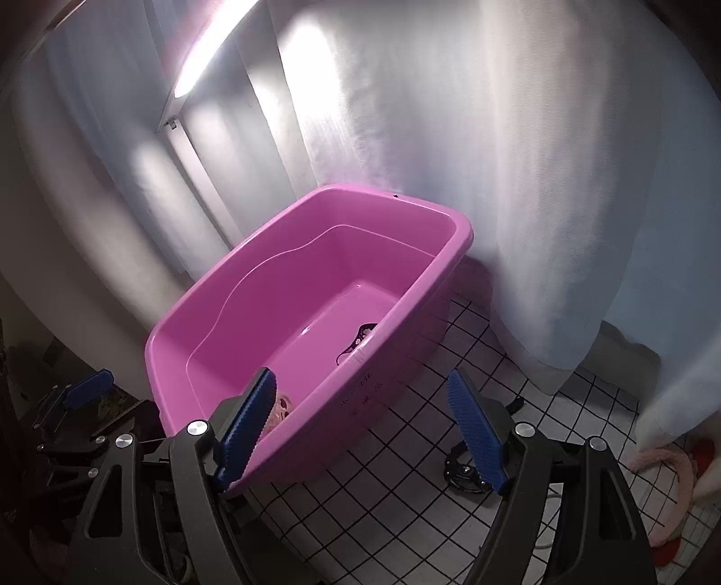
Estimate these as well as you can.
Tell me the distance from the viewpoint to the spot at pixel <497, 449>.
0.066 m
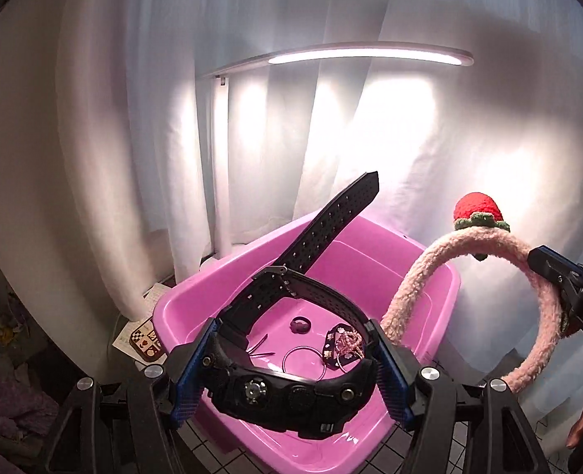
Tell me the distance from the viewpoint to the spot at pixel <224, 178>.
0.437 m
